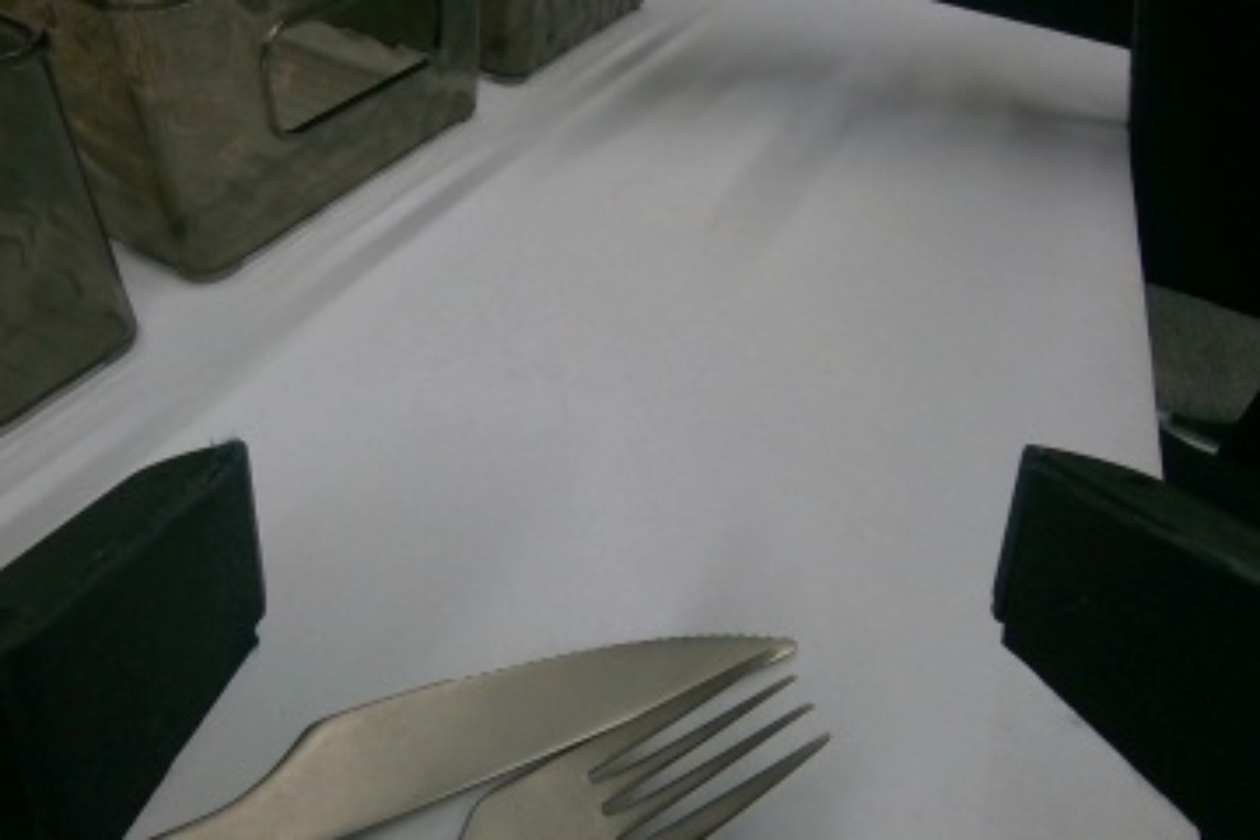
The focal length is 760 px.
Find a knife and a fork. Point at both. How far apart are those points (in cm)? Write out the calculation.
Knife: at (397, 754), depth ≈ 13.8 cm
Fork: at (579, 799), depth ≈ 13.5 cm
Offset across the image ≈ 3.4 cm
Depth offset = 13.8 - 13.5 = 0.3 cm
Distance = √(offset across the image² + depth offset²) = √(3.4² + 0.3²) = 3.4 cm
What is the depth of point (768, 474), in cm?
19.5
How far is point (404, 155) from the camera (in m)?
0.280
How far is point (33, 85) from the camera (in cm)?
14.9
